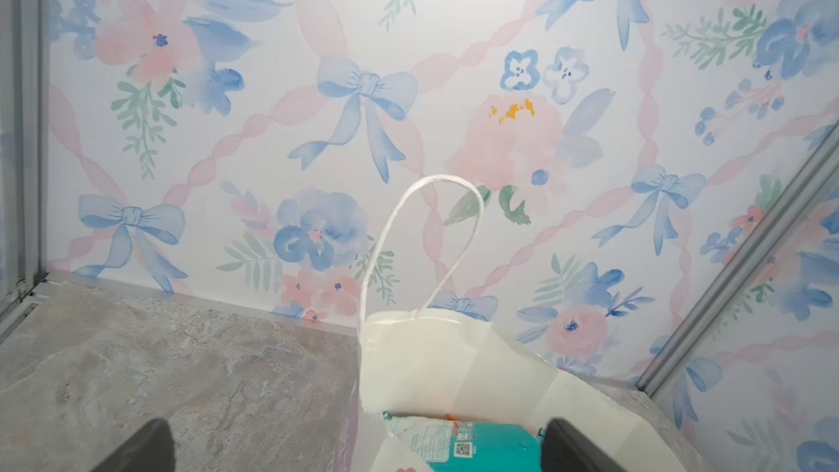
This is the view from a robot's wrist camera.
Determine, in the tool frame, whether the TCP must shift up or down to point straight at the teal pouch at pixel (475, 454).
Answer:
down
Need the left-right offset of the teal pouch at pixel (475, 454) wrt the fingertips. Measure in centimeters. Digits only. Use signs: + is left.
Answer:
-7.6
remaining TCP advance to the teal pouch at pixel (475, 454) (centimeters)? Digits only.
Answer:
9.9
